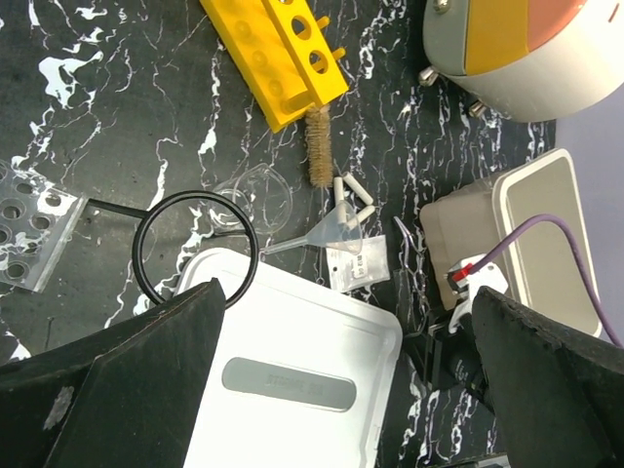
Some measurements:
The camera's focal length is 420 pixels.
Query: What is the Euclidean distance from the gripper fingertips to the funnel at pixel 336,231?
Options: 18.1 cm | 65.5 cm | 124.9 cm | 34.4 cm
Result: 34.4 cm
